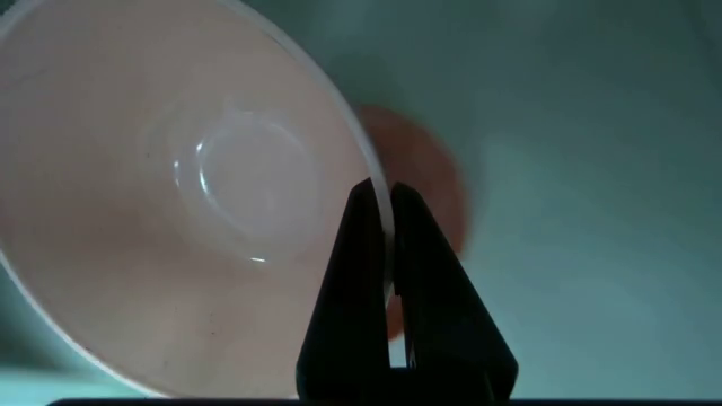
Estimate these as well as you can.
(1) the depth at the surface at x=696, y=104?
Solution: Estimated at 199 millimeters.
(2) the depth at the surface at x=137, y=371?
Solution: Estimated at 152 millimeters.
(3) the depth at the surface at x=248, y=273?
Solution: Estimated at 182 millimeters.
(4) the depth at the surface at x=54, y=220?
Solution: Estimated at 155 millimeters.
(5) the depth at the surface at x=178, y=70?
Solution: Estimated at 149 millimeters.
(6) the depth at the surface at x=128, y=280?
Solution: Estimated at 167 millimeters.
